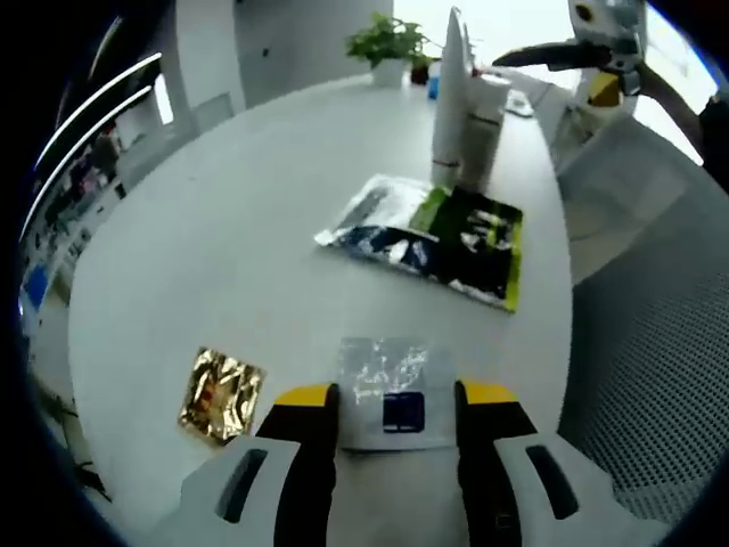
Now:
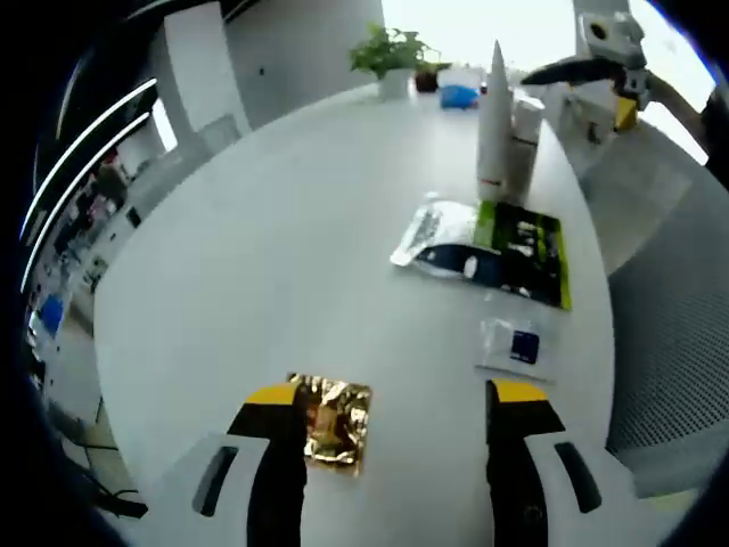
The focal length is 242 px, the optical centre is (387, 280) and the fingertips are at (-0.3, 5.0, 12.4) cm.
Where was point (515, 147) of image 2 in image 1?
[472, 126]
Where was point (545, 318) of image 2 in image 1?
[479, 318]
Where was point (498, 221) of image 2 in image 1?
[445, 206]
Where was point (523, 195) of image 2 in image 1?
[482, 181]
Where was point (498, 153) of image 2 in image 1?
[452, 130]
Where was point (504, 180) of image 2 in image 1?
[459, 163]
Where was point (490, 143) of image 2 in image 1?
[443, 118]
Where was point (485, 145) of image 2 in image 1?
[439, 120]
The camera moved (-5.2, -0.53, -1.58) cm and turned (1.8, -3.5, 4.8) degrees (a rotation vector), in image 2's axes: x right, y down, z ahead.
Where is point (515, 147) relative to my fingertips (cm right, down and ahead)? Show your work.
In image 1: (472, 126)
Lens distortion: too large to triangulate
Depth by eye ≈ 18.6 cm
Right of the camera ≈ 12.4 cm
Down from the camera ≈ -13.0 cm
From the fingertips = (right, down, depth) − fingertips = (12.4, -13.0, 18.6) − (-0.3, 5.0, 12.4) = (12.7, -18.0, 6.2) cm
Between the fingers? no
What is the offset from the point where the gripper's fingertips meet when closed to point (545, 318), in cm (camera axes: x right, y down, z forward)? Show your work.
In image 1: (479, 318)
Lens distortion: too large to triangulate
Depth by eye ≈ 15.7 cm
Right of the camera ≈ 12.1 cm
Down from the camera ≈ 2.9 cm
From the fingertips = (right, down, depth) − fingertips = (12.1, 2.9, 15.7) − (-0.3, 5.0, 12.4) = (12.4, -2.1, 3.3) cm
Between the fingers? no
